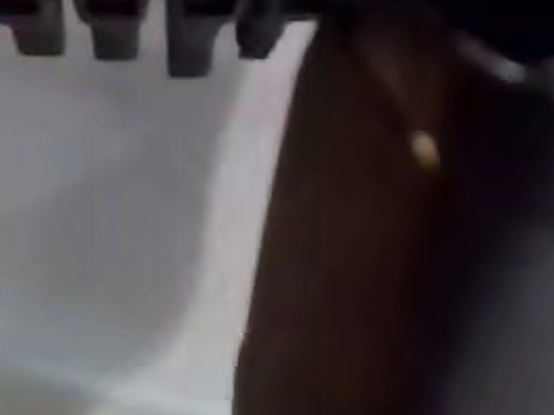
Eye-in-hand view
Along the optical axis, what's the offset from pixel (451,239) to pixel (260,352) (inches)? 0.8 inches
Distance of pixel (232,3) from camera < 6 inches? yep
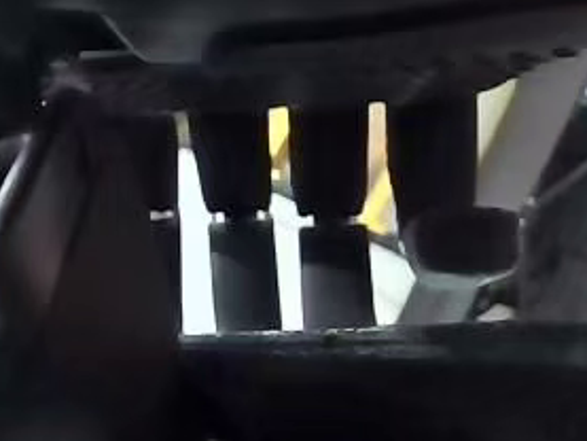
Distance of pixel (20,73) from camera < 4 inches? yep
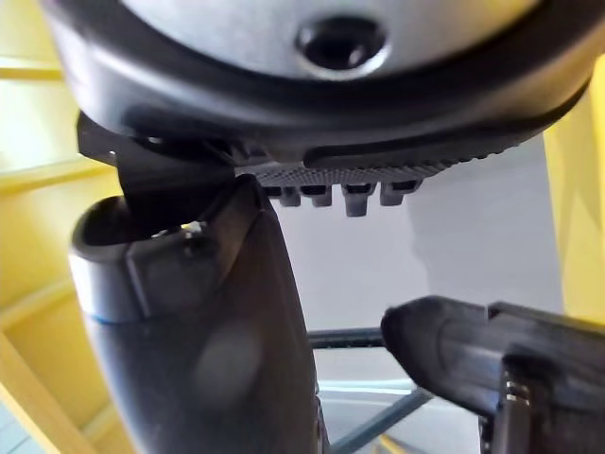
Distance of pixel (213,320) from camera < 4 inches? yep
